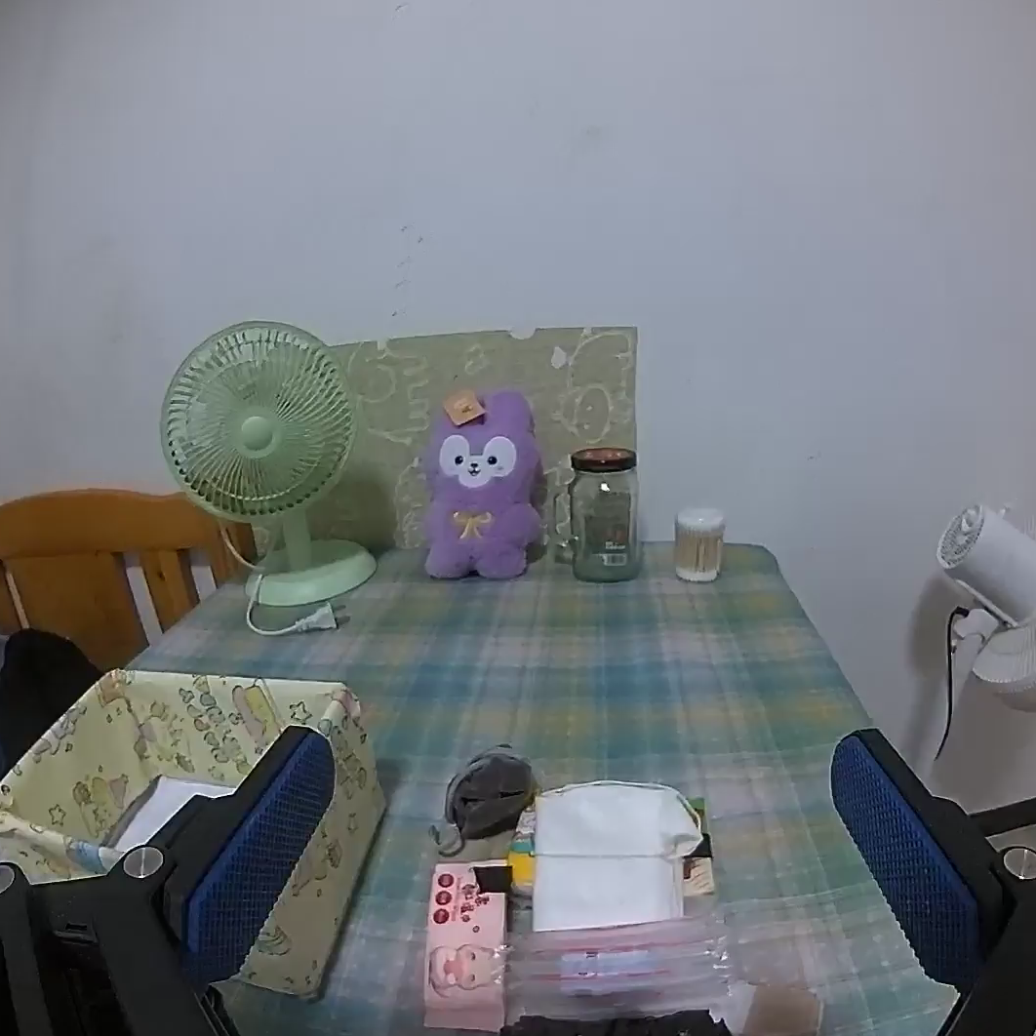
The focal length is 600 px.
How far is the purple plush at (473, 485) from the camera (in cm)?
71.1
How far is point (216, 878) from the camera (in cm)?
6.3
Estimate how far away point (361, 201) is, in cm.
63.1
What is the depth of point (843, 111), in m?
0.57
